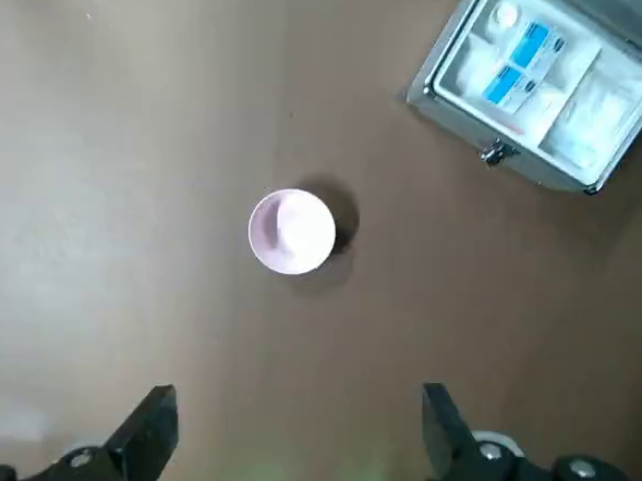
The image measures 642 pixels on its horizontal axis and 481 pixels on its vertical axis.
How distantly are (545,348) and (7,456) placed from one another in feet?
2.93

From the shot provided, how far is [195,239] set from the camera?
62.8 cm

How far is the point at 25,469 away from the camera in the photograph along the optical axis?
0.70m

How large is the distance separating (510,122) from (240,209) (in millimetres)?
379

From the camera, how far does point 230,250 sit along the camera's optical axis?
2.071 feet

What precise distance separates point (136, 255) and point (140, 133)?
0.586 ft

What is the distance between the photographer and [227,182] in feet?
2.00

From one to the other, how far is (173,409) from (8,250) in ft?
2.12

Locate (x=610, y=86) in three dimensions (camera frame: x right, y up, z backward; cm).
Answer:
(34.5, 18.4, -49.4)

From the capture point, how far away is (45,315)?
0.65 metres

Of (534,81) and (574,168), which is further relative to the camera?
(574,168)

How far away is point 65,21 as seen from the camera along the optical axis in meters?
0.57

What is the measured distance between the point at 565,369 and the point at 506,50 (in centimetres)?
49.9

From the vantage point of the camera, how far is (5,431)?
690mm

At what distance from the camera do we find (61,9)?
56.4cm

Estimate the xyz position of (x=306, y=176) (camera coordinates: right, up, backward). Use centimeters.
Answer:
(-2.0, 9.2, -61.0)

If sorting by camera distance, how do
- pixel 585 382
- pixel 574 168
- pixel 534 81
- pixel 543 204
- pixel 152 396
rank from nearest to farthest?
pixel 152 396 < pixel 534 81 < pixel 574 168 < pixel 543 204 < pixel 585 382

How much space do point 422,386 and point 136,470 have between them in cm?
62.7

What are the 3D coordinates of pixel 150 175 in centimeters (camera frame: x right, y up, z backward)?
(-24.5, 9.3, -60.9)

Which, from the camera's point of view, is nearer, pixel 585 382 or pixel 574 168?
pixel 574 168

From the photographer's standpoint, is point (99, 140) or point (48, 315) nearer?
point (99, 140)

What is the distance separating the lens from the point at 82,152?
0.60 metres

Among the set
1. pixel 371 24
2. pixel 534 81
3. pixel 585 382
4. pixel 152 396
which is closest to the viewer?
pixel 152 396
